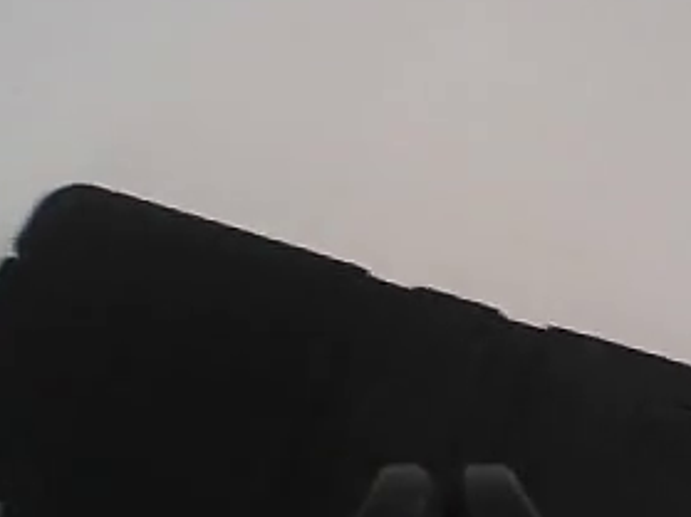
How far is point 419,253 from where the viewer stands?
396 mm

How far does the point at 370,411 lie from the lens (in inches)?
12.26

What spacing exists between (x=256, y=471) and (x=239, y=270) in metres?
0.06

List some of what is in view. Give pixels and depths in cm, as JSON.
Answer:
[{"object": "case", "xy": [204, 416], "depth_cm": 31.5}]

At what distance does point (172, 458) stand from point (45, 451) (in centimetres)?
3.3

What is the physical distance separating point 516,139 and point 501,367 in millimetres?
122

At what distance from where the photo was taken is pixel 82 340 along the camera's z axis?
0.33 m

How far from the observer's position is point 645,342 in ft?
1.23

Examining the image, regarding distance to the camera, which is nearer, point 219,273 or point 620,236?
point 219,273

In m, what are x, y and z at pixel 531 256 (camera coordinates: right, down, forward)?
(0.060, -0.001, 0.392)

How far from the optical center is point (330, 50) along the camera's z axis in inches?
17.27

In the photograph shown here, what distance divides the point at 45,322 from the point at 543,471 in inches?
5.45

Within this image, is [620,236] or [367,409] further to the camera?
[620,236]

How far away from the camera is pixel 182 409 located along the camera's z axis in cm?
31.7

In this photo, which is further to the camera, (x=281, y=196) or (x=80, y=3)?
(x=80, y=3)

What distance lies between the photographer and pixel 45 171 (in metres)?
0.43

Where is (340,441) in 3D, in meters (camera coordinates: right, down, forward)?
(-0.001, 0.046, 0.308)

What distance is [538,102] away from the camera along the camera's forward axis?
42.0 cm
